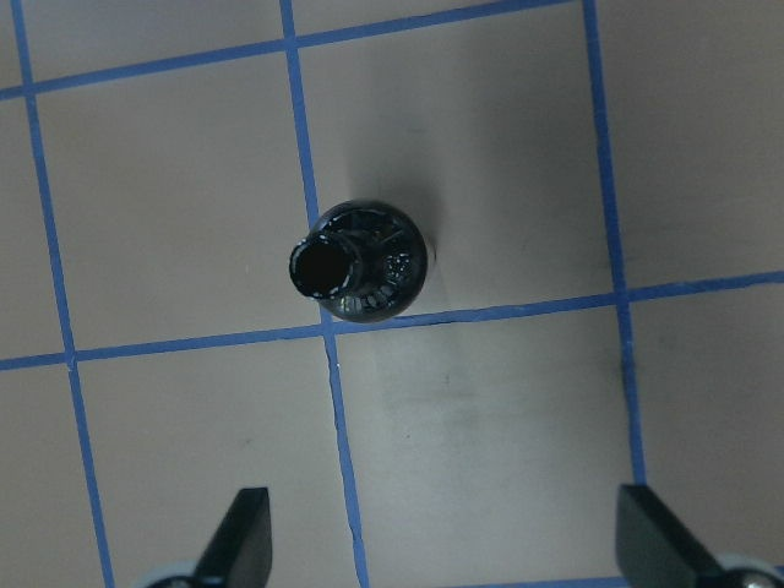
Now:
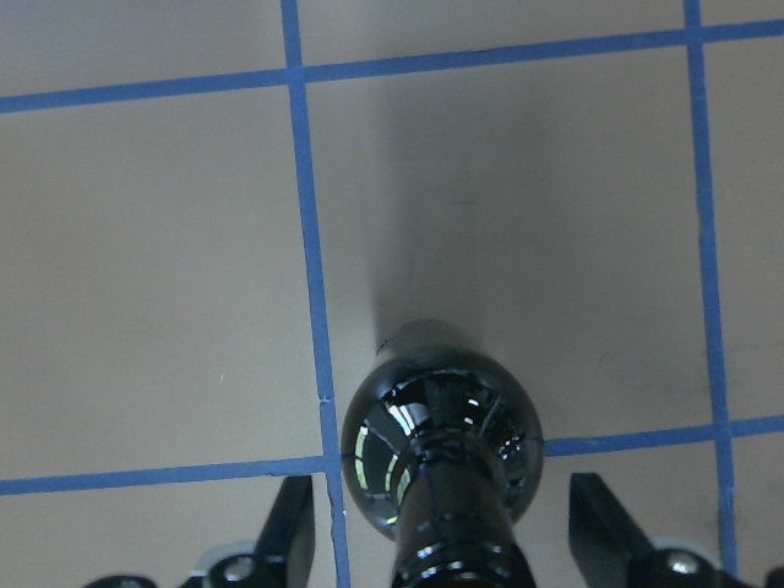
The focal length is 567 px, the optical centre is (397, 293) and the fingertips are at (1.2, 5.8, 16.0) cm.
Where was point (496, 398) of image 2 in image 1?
[399, 230]
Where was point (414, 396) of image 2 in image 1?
[344, 225]
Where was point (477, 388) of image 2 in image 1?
[387, 223]
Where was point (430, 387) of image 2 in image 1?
[355, 218]
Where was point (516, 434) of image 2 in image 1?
[406, 252]
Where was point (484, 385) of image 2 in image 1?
[394, 222]
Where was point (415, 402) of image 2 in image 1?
[343, 228]
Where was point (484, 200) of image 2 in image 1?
[432, 128]
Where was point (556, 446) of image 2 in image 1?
[493, 312]
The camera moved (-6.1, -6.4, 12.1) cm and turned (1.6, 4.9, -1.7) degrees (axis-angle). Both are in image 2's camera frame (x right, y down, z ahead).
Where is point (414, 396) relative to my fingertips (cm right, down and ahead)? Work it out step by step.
Same point in image 1: (344, 225)
Lens distortion: small
Corrected for the turn = (344, 225) rotated by (-1.6, -4.9, 1.7) degrees = (297, 238)
Disparity in y = 238 - 396 = -158 px
Pixels from centre = 238 - 293 = -55 px
Depth = (focal length × move down - pixels from centre × move ahead) / disparity = (567 × (-6.4) - (-55) × 12.1) / (-158) = (-3628.8 - (-665.5)) / (-158) = -2963.3 / (-158) = 18.8 cm
Right of the camera = (x - centre x) × depth / focal length = (414 - 397) × 18.8 / 567 = 0.6 cm
Down from the camera = (y - centre y) × depth / focal length = (396 - 293) × 18.8 / 567 = 3.4 cm
Offset = (right, down, depth) - fingertips = (0.6, 3.4, 18.8) - (1.2, 5.8, 16.0) = (-0.6, -2.4, 2.8) cm
Between the fingers? no
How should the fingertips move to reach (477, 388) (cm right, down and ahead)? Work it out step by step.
Same point in image 1: (387, 223)
Lens distortion: small
Corrected for the turn = (387, 223) rotated by (-1.6, -4.9, 1.7) degrees = (340, 238)
Disparity in y = 238 - 388 = -150 px
Pixels from centre = 238 - 293 = -55 px
Depth = (focal length × move down - pixels from centre × move ahead) / disparity = (567 × (-6.4) - (-55) × 12.1) / (-150) = (-3628.8 - (-665.5)) / (-150) = -2963.3 / (-150) = 19.8 cm
Right of the camera = (x - centre x) × depth / focal length = (477 - 397) × 19.8 / 567 = 2.8 cm
Down from the camera = (y - centre y) × depth / focal length = (388 - 293) × 19.8 / 567 = 3.3 cm
Offset = (right, down, depth) - fingertips = (2.8, 3.3, 19.8) - (1.2, 5.8, 16.0) = (1.6, -2.5, 3.8) cm
Between the fingers? no
